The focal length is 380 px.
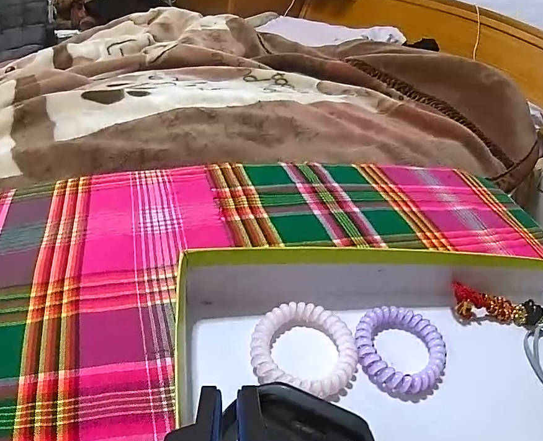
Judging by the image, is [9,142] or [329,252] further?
[9,142]

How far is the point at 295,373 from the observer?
0.540 ft

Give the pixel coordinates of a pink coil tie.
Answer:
[303, 348]

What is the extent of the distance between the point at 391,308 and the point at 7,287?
0.221 m

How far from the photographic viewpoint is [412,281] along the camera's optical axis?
0.694 feet

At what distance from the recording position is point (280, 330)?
18.2cm

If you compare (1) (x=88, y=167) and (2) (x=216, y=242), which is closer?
(2) (x=216, y=242)

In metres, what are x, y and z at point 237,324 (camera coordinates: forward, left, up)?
(0.185, 0.017, -0.052)

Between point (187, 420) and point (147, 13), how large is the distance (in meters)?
1.381

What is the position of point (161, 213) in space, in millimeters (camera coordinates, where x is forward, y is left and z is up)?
(261, 77, 7)

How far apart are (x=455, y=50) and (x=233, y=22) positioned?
31.90 inches

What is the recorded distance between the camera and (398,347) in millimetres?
184

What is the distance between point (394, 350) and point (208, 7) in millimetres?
2150

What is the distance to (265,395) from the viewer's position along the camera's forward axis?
13.5 centimetres

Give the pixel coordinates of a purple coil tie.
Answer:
(400, 352)

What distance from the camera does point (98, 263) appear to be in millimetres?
208

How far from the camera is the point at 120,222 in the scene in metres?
0.246

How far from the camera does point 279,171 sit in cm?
33.5

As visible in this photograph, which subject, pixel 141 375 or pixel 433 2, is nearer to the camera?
pixel 141 375

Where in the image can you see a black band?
(318, 425)

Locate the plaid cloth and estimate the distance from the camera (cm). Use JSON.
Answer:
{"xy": [20, 360], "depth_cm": 14.5}
